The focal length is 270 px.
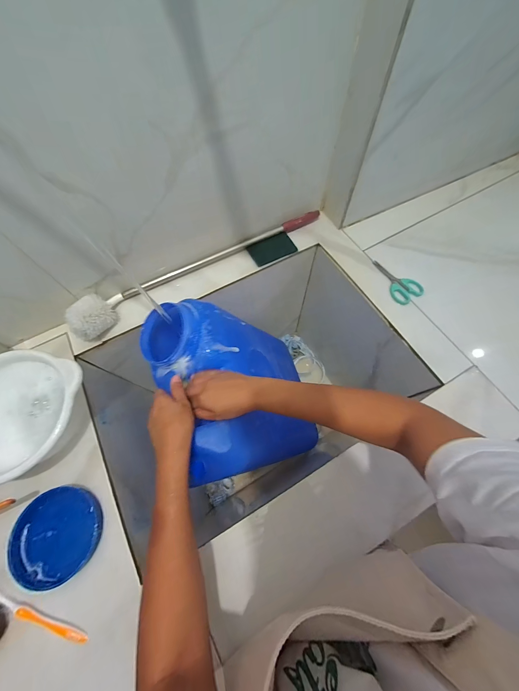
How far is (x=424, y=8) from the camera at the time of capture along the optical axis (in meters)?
0.64

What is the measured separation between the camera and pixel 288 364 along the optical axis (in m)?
0.68

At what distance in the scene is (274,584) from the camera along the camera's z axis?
0.39 meters

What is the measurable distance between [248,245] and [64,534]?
62.7cm

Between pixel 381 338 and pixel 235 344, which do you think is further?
pixel 381 338

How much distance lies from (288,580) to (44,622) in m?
0.34

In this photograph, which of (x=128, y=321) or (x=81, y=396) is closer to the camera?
(x=81, y=396)

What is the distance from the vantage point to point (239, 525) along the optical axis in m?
0.42

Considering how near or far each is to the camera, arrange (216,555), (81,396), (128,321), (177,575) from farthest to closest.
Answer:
1. (128,321)
2. (81,396)
3. (216,555)
4. (177,575)

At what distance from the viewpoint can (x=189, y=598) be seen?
0.28 metres

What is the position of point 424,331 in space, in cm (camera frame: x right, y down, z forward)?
(32.8, -2.8, 52.8)

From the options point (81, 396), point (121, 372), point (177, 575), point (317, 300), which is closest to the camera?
point (177, 575)

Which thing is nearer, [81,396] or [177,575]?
[177,575]

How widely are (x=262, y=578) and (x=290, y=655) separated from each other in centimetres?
16.3

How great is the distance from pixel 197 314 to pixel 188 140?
0.877 feet

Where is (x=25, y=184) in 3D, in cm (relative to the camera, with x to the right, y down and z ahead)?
(-31.9, -22.0, 36.2)

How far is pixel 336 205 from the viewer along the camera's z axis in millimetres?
609

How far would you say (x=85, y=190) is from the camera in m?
0.40

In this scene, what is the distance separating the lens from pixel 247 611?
371 millimetres

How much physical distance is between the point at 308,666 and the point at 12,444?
47.8cm

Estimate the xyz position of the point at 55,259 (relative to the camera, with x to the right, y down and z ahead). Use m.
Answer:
(-0.351, -0.147, 0.457)

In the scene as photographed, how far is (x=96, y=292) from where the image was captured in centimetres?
53.5

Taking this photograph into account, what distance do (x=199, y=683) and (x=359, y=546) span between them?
25.5 centimetres
